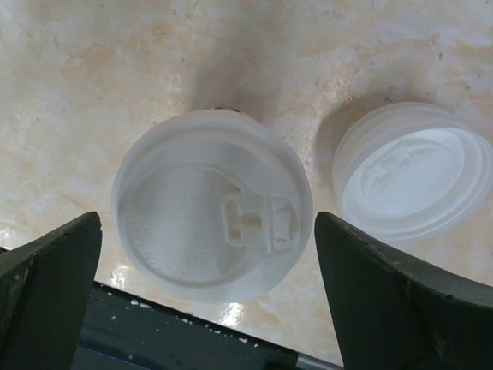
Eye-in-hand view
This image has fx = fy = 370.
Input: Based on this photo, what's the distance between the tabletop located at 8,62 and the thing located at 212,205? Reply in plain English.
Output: Best guess: 199 millimeters.
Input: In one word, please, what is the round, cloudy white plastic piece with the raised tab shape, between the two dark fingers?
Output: Lid
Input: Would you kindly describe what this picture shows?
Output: Two dark gripper fingers are on either side of a round, whitish plastic item on a pale, mottled surface, with another round, whitish plastic item to the right.
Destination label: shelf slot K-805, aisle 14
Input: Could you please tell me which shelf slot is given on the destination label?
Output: Shelf slot K-805
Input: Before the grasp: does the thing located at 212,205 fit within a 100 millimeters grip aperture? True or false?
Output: True.
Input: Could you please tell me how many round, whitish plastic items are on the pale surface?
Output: There are two round, whitish plastic items.
